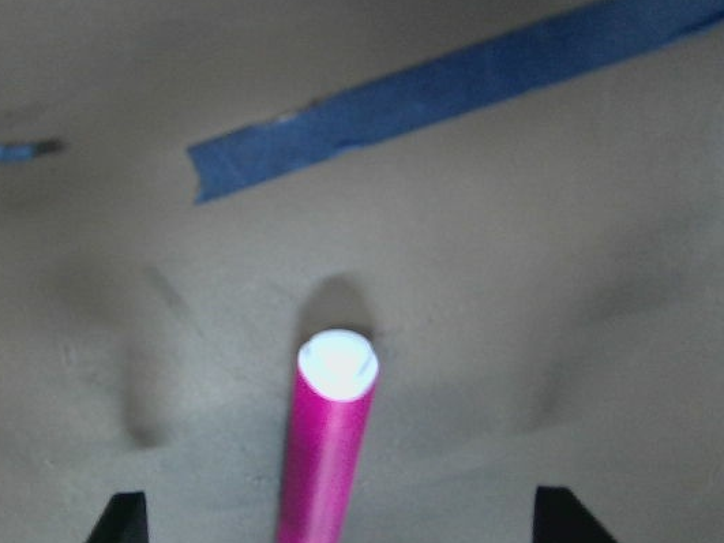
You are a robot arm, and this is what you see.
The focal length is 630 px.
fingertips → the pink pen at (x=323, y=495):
0.025m.
